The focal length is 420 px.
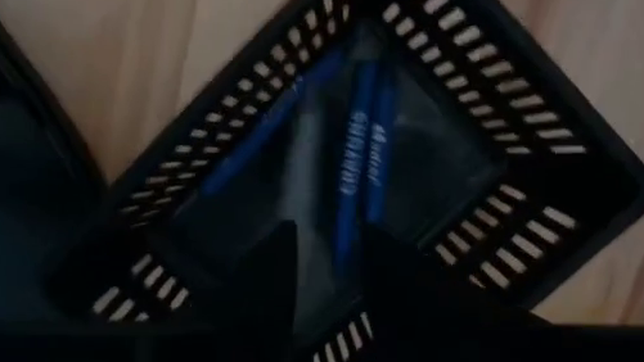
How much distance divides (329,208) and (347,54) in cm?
6.1

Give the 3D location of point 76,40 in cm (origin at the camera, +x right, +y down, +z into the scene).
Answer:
(-9.8, -5.6, 15.9)

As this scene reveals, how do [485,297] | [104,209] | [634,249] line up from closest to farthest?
[485,297]
[104,209]
[634,249]

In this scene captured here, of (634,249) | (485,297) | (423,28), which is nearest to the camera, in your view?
(485,297)

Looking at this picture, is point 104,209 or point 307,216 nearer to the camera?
point 104,209

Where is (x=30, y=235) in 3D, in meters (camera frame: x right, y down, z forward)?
(-0.115, 0.021, 0.156)

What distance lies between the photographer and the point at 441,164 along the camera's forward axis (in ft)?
0.565

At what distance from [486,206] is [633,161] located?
0.173ft

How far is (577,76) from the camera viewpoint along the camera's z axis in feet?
0.568

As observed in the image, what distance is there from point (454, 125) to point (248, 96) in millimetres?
86

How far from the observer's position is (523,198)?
157mm

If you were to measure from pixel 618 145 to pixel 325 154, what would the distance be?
3.71 inches

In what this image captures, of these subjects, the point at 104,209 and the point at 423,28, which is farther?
the point at 423,28

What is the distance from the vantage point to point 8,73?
14.7 cm

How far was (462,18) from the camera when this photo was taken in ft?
0.417

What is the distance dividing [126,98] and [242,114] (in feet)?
0.192

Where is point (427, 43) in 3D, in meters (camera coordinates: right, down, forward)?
(0.036, -0.048, 0.145)

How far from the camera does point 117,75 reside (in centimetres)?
16.2

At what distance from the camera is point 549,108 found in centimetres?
12.7

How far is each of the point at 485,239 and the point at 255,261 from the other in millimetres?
105

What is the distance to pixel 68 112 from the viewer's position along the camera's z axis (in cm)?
16.4

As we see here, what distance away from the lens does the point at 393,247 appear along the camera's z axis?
0.088 meters
